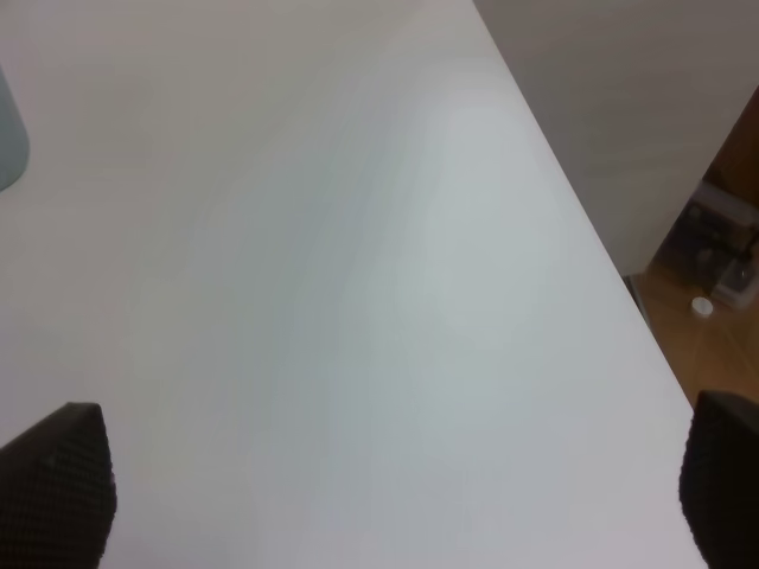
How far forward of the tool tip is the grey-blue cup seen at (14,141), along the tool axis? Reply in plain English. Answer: Looks like 35.9 cm.
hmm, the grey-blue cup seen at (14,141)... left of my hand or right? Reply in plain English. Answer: Left, as far as I can tell.
